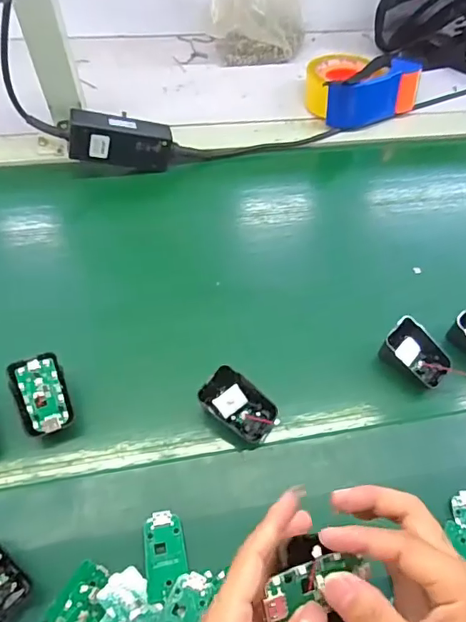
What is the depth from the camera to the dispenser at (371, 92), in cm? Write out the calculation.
Opposite edges: (305, 90), (416, 96)
Physical size parallel to the image plane ≈ 15.9 cm
Size in pixels = √((416 − 305)² + (96 − 90)²) = 111 px
Focal length ≈ 500 px
Depth = focal length × physical size / size in pixels = 500 × 15.9 / 111 = 71.6 cm
